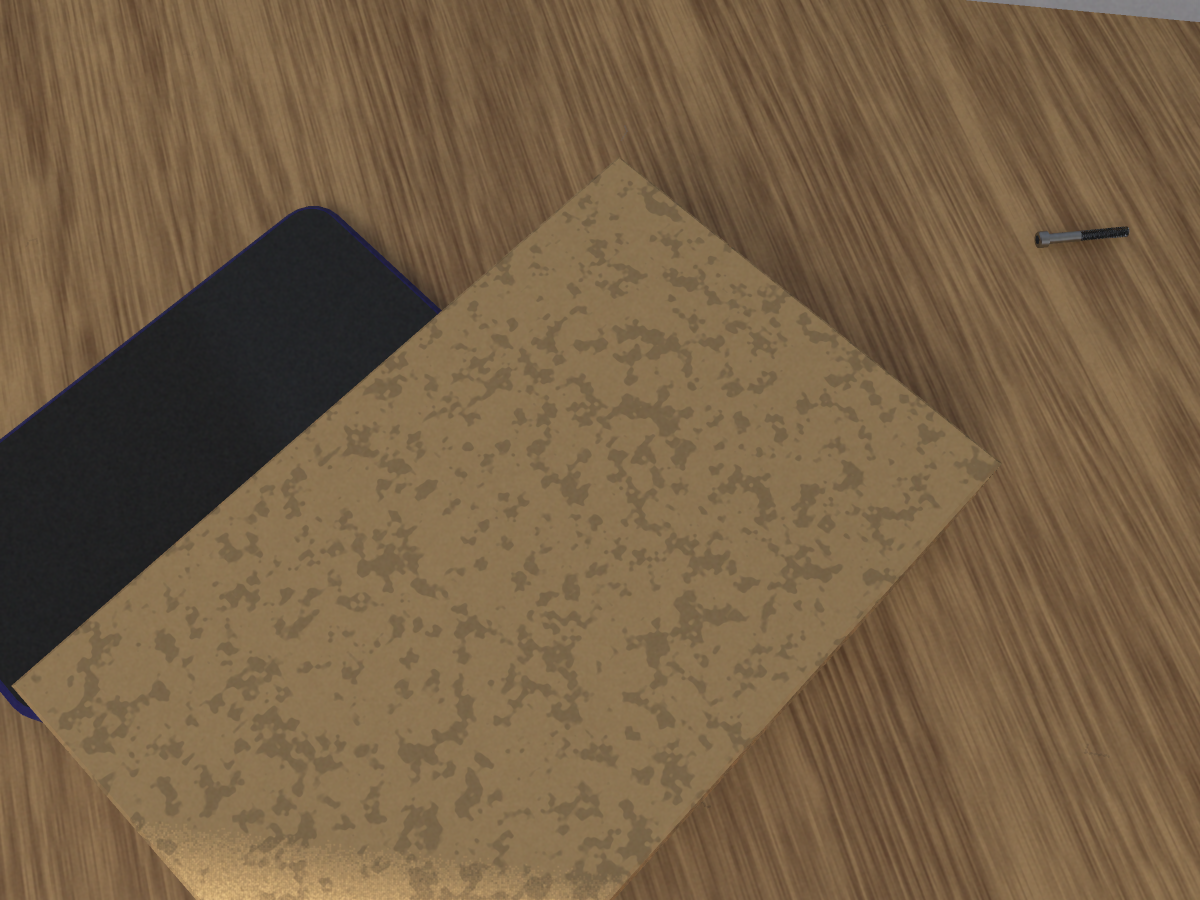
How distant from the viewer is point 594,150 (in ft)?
1.166

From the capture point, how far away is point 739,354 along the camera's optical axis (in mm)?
281

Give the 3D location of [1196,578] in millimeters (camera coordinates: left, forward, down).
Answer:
(-149, 308, 32)

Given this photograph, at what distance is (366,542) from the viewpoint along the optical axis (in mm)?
263

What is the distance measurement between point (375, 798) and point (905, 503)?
5.00 inches

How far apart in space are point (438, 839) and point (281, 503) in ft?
0.259

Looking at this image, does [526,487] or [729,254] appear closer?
[526,487]

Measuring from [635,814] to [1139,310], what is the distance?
0.663 feet

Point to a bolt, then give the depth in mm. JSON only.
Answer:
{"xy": [1076, 236], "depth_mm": 341}

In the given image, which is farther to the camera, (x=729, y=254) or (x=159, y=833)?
(x=729, y=254)

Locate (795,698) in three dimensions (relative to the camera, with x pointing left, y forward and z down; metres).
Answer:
(-0.047, 0.296, 0.060)

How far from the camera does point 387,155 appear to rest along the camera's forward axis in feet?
1.162

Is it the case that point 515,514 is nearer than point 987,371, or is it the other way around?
point 515,514

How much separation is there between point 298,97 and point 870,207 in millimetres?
170

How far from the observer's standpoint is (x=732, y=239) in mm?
344

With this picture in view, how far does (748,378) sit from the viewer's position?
278 mm

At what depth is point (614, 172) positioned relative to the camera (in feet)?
0.982

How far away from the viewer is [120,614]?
0.257 m
